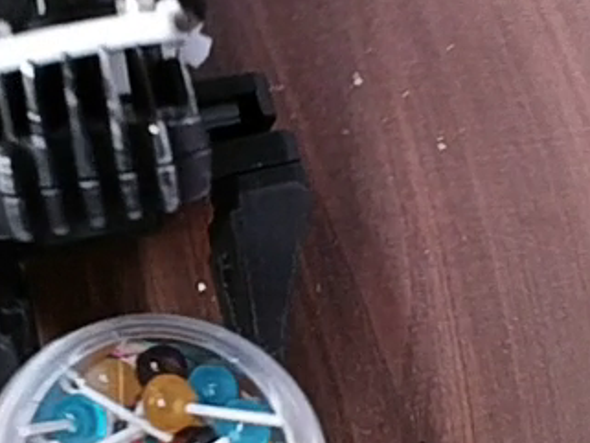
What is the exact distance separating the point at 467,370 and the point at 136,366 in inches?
5.92

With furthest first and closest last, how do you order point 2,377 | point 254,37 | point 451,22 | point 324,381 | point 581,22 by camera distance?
point 581,22, point 451,22, point 254,37, point 324,381, point 2,377

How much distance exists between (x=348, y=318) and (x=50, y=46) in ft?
0.59

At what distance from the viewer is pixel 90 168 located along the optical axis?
7.6 cm

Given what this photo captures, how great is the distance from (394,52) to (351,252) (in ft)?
0.33

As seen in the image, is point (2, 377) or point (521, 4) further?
point (521, 4)

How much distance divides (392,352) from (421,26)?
0.513 feet

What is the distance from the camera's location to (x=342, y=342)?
9.50 inches

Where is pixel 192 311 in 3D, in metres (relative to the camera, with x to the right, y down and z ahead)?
(-0.038, 0.034, 0.232)

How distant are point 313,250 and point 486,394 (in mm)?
95

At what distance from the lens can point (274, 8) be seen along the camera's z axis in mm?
279

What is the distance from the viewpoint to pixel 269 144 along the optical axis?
0.528 feet

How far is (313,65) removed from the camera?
0.27m

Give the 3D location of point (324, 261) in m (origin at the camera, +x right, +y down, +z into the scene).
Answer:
(0.012, 0.016, 0.249)

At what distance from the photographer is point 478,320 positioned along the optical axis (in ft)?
0.84

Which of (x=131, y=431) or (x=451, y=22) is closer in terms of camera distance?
(x=131, y=431)

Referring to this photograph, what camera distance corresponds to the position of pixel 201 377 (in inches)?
6.05

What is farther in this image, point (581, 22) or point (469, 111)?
point (581, 22)

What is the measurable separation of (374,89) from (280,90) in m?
0.04

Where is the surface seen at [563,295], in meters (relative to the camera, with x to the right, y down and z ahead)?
(0.124, 0.033, 0.270)

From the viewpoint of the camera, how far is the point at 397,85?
0.28 m

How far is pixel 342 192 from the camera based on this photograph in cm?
26.0

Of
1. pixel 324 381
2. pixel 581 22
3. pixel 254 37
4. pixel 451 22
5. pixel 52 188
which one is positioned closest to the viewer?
pixel 52 188
